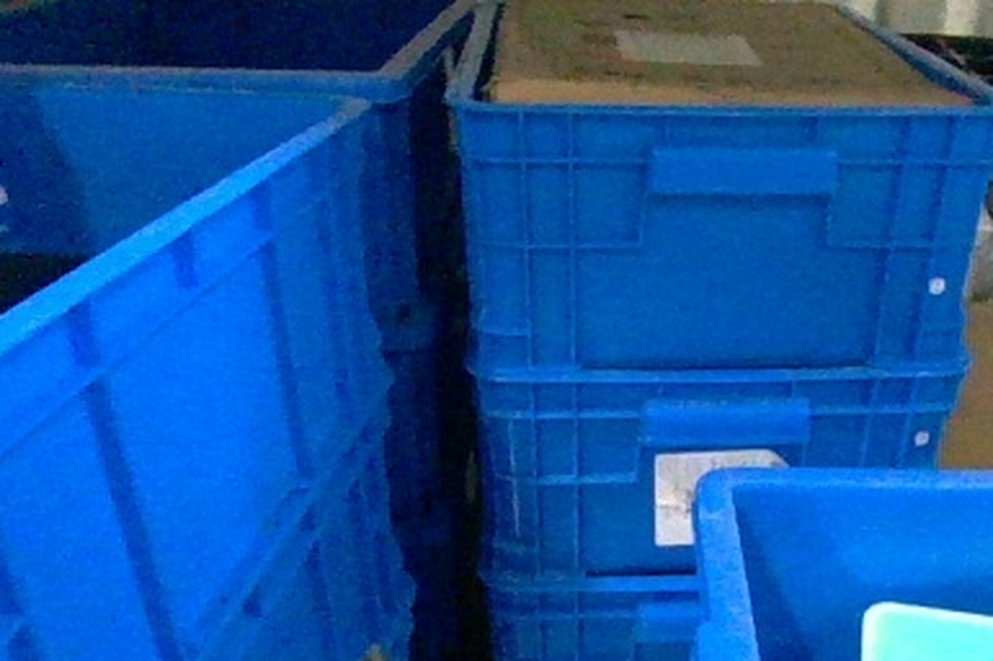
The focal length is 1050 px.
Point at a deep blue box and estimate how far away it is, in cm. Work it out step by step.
Location: (640, 238)
Endpoints: (466, 184), (978, 209)
Size in pixels = √((978 - 466)² + (209 - 184)²) = 513 px
Actual size ≈ 30.1 cm
Distance from the camera = focal length × actual size / size in pixels = 1050 × 30.1 / 513 = 61.6 cm
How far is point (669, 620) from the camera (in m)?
0.730
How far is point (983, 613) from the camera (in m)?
0.537
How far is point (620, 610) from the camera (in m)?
0.732
